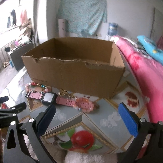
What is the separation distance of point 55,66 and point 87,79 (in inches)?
3.05

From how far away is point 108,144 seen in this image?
0.111 metres

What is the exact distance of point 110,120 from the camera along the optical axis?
15.2 cm

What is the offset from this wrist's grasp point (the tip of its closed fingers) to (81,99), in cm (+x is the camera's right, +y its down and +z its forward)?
(-0.9, 0.6, 5.8)

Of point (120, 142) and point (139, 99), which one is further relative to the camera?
point (139, 99)

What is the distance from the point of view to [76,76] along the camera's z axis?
17.0 centimetres

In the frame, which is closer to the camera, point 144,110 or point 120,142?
point 120,142

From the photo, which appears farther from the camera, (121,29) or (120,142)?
(121,29)

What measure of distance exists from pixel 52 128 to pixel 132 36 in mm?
2638

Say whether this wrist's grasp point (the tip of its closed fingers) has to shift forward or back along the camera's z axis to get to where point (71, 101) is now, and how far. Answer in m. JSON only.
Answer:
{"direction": "forward", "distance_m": 0.058}

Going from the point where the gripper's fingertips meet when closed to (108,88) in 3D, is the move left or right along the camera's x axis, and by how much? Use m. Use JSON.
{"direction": "right", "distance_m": 0.054}

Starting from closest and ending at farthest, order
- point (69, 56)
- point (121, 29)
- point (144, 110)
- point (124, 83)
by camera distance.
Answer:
point (144, 110)
point (124, 83)
point (69, 56)
point (121, 29)

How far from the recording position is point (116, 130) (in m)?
0.132

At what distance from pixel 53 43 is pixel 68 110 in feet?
0.998

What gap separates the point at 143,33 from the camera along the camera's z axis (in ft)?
4.735

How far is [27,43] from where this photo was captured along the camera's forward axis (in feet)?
3.773

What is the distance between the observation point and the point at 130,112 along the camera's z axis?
0.074 metres

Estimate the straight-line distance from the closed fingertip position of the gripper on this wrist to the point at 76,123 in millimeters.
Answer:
61

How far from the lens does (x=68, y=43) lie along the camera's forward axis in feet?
1.038

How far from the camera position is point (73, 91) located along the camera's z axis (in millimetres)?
215

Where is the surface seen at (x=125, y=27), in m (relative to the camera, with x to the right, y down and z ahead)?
(1.227, -1.578, 1.528)

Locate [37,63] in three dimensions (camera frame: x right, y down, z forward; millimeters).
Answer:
(-112, -45, 168)

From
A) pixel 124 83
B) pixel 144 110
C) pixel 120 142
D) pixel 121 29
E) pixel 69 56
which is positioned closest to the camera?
pixel 120 142

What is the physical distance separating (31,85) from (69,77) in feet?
0.509

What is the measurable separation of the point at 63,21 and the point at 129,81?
2.164 m

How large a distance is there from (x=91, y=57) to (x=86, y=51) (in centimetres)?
3.2

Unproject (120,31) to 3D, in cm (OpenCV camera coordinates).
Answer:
(108.7, -144.1, 167.4)
